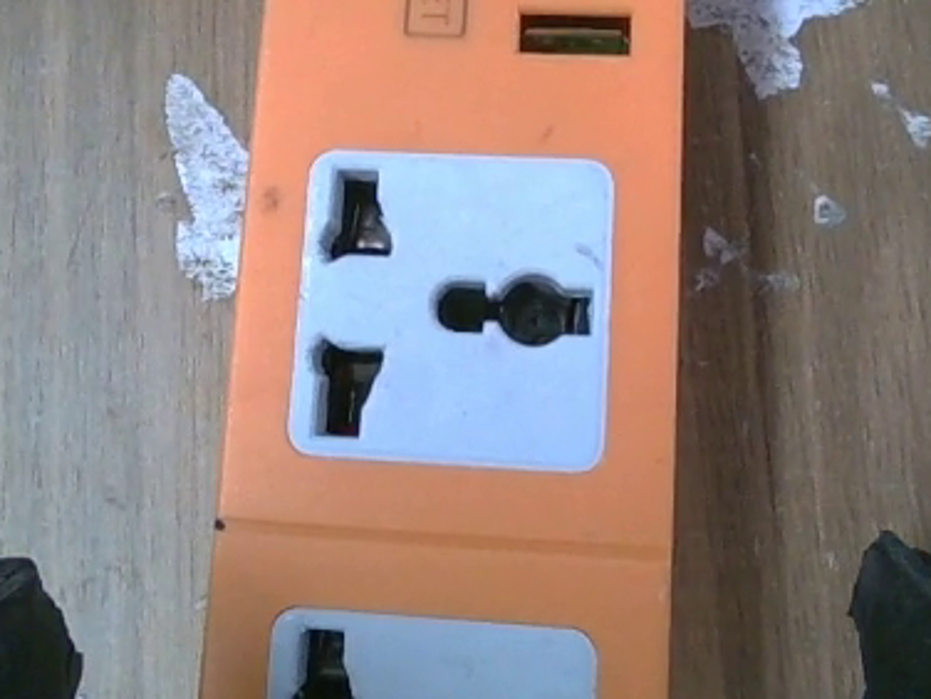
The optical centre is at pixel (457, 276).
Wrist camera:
Estimate the orange power strip's position minus the fingertip point, component-wise along the camera axes x right, y down, z forward, in mm.
-3, 9, 3
camera frame (x right, y down, z forward): where is the white adapter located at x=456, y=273 relative to the fingertip point, in mm?
-1, -33, 10
